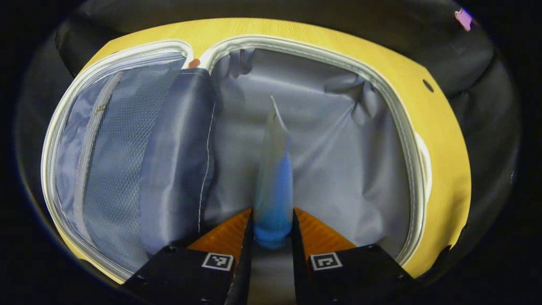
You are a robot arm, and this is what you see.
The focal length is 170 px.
Question: From the viewpoint of this shot, is pixel (386, 155) under 4 in away?
Answer: No

Question: Verify: pixel (296, 193) has smaller depth from the camera than pixel (209, 214).
Answer: No

Question: How far back from the lens is pixel (207, 224), in inches? Digits only.
Answer: 4.8

